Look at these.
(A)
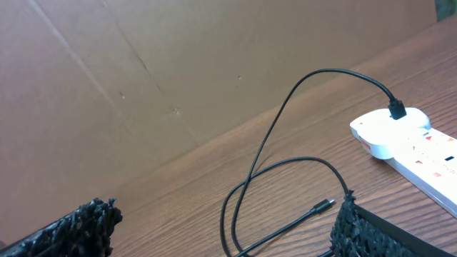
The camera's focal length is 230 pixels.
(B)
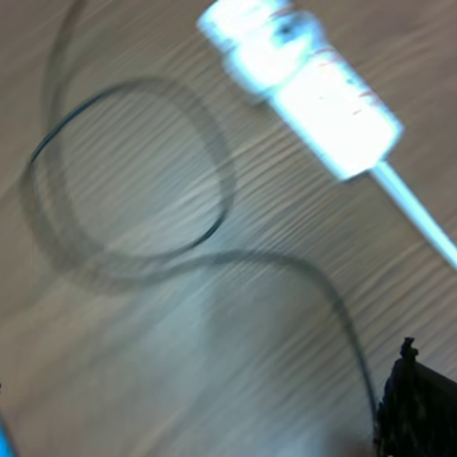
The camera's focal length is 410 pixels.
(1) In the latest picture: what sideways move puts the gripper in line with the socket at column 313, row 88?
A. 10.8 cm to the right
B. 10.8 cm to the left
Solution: A
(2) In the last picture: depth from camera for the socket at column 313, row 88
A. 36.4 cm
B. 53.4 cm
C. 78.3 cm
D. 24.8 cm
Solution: A
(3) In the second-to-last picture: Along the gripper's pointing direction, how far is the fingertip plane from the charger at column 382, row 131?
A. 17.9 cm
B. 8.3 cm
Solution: A
